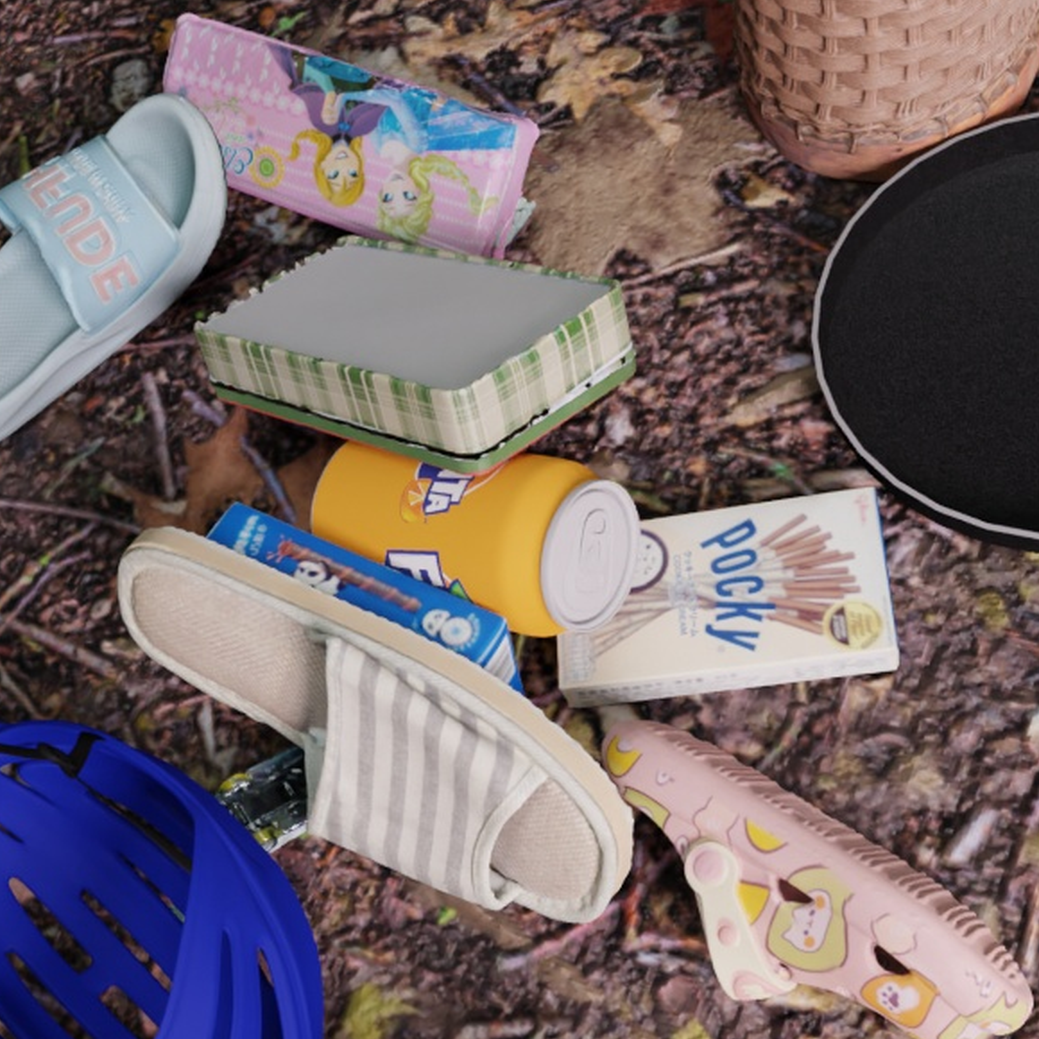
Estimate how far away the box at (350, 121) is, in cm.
91.4
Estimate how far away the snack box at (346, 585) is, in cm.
76.2
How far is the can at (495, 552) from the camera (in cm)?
75.4
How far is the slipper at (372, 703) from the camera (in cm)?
71.9
